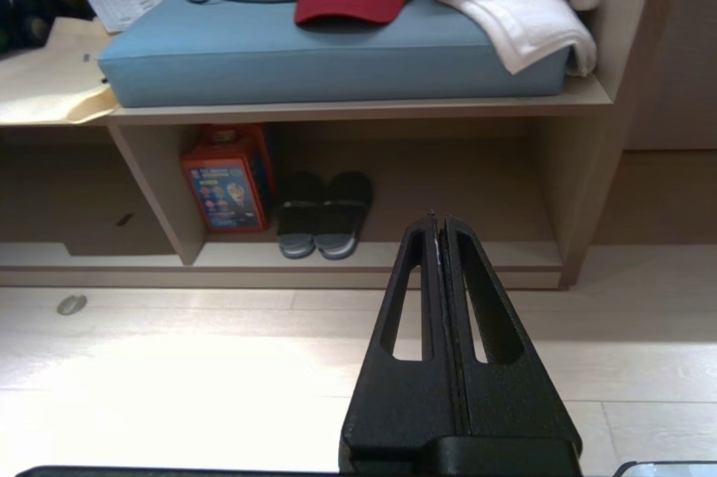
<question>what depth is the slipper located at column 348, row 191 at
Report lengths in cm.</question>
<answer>104.8 cm</answer>
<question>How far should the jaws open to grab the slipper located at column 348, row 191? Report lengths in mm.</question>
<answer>97 mm</answer>
